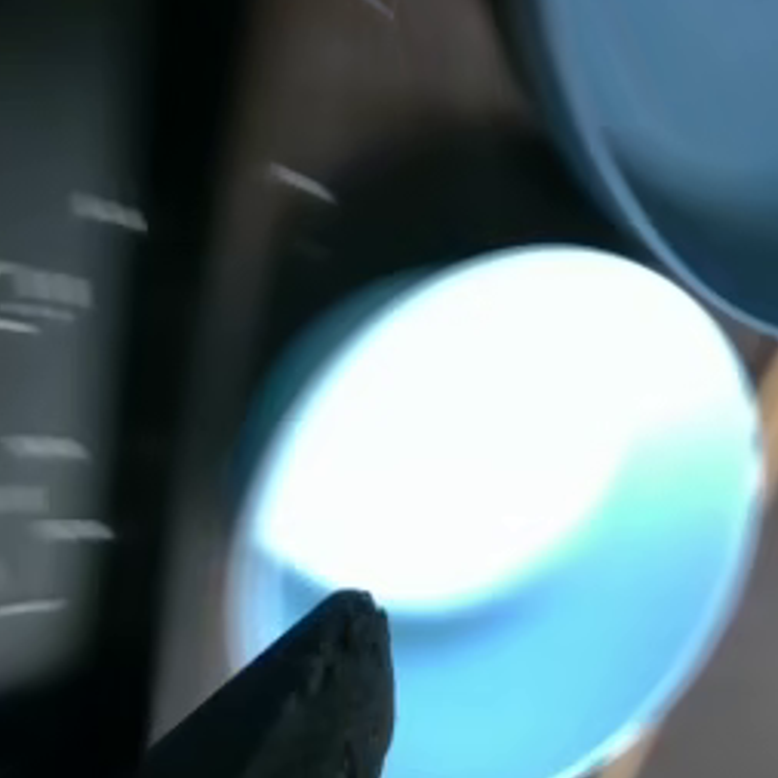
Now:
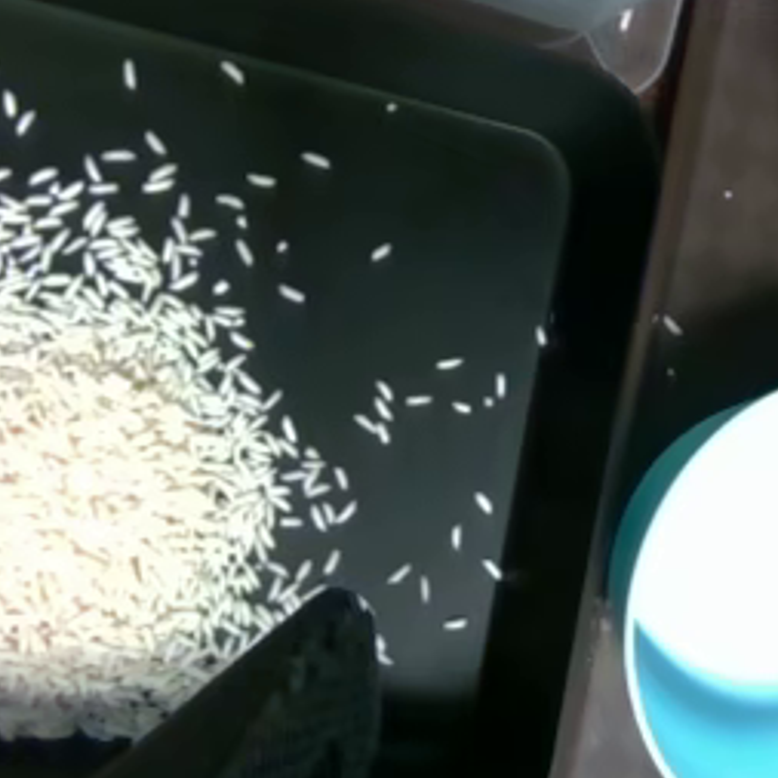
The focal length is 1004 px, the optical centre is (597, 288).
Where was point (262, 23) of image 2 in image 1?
out of view
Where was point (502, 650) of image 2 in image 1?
[94, 623]
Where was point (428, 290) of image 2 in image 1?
out of view
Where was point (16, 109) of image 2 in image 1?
out of view
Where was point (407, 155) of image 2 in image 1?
out of view
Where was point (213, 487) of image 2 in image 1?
out of view
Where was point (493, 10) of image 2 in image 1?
out of view
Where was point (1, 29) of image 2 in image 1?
out of view
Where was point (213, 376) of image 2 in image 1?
out of view
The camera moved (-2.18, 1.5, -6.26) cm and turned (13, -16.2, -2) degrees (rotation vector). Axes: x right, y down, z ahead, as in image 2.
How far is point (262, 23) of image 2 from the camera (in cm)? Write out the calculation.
In image 1: out of view, so can't triangulate
Depth by eye ≈ 23.2 cm
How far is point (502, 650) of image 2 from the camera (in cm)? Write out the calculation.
In image 1: (94, 623)
Lens distortion: small
Without the rotation = (94, 623) rotated by (-13, 16.2, 2) degrees = (367, 839)
Shift in y = 839 − 650 = 189 px
Pixels from centre = 839 − 288 = 551 px
Depth = (focal length × move down − pixels from centre × move ahead) / shift = (1004 × 1.5 − 551 × (-6.26)) / 189 = (1506 − (-3449.26)) / 189 = 4955.26 / 189 = 26.2 cm
